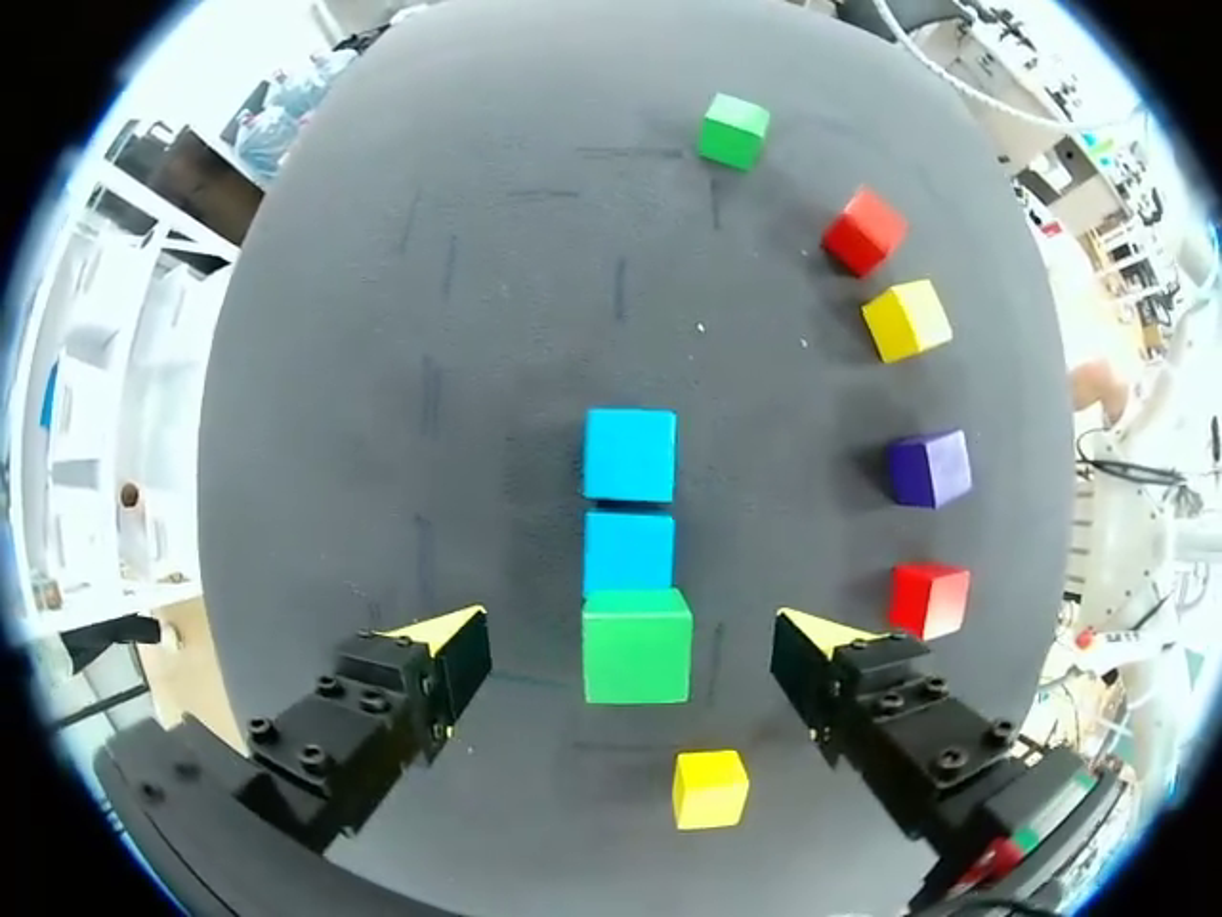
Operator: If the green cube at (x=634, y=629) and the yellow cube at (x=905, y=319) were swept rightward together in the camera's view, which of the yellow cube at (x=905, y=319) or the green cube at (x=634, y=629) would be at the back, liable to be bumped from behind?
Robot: The green cube.
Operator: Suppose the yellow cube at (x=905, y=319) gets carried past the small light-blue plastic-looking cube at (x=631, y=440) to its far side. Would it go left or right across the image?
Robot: Left.
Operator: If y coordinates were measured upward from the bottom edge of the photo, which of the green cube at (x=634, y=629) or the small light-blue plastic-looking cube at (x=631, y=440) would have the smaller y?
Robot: The green cube.
